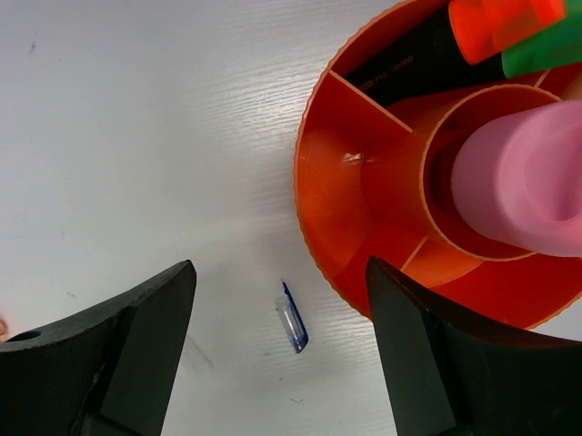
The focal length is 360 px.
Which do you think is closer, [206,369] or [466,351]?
[466,351]

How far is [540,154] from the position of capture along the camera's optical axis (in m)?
0.093

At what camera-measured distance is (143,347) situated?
0.098 m

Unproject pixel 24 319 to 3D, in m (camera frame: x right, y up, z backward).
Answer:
(-0.185, -0.068, -0.244)

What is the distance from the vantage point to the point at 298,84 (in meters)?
0.232

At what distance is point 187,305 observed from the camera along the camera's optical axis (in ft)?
0.457

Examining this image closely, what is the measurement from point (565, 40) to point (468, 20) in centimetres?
3.3

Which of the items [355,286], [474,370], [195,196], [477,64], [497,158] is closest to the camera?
[474,370]

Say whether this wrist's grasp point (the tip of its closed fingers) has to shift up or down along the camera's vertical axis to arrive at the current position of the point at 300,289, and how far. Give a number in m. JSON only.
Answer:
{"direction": "down", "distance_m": 0.028}

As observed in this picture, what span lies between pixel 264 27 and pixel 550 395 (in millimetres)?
238

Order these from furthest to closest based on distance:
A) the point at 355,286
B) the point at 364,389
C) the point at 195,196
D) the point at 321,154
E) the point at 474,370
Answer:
the point at 364,389
the point at 195,196
the point at 321,154
the point at 355,286
the point at 474,370

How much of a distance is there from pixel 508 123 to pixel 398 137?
0.060 m

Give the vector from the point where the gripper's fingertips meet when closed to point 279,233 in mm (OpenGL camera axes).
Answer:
(-4, 10, -95)

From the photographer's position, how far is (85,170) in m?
0.234

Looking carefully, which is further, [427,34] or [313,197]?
[313,197]

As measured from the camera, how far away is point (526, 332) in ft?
0.244

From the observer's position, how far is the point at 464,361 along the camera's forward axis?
0.214ft

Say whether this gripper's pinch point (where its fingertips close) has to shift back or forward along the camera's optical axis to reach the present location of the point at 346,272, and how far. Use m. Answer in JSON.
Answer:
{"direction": "forward", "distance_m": 0.064}

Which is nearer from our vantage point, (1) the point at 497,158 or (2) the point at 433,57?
(1) the point at 497,158

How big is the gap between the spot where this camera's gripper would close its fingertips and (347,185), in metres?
0.095

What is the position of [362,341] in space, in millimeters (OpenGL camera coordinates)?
(50, -87, -256)

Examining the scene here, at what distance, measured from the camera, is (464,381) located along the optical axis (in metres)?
0.065

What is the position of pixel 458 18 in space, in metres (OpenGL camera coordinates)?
(0.063, 0.077, -0.136)

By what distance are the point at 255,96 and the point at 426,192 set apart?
0.136 metres

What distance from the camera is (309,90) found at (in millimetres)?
234

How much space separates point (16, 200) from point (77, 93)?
3.22 inches

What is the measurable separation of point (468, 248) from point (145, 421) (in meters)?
0.124
